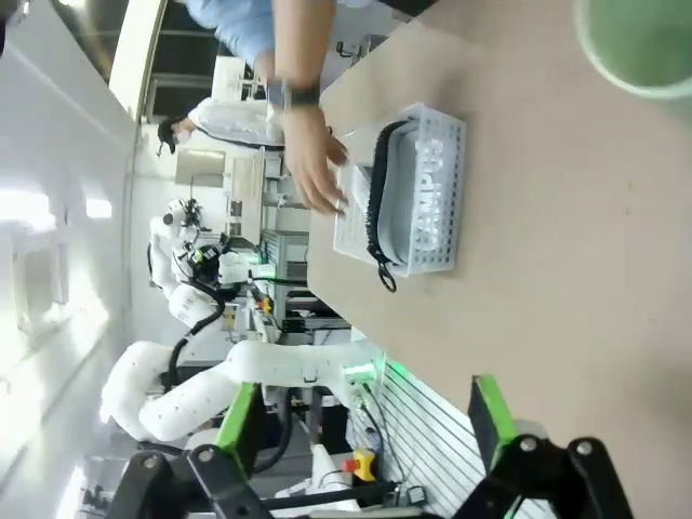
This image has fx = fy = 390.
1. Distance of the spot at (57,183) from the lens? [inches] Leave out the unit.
105
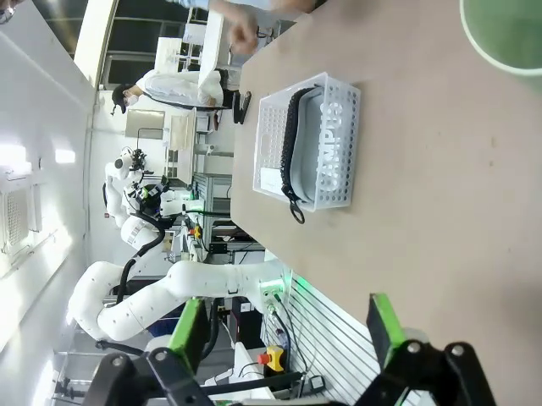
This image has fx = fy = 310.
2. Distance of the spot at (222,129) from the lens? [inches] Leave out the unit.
199
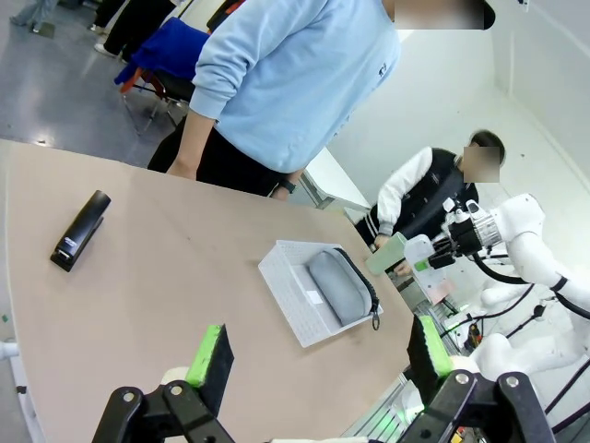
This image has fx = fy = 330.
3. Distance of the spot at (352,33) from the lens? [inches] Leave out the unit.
26
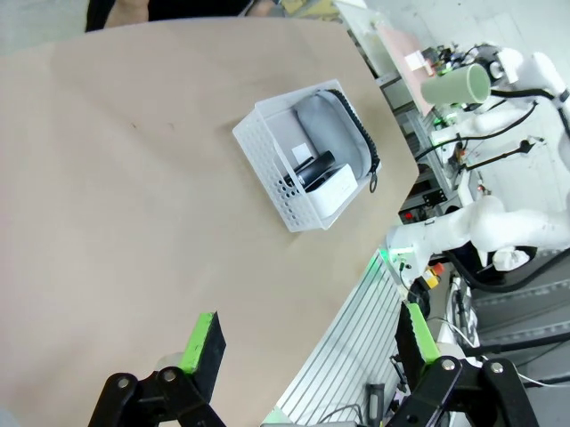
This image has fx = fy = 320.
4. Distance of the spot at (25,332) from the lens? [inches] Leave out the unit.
9
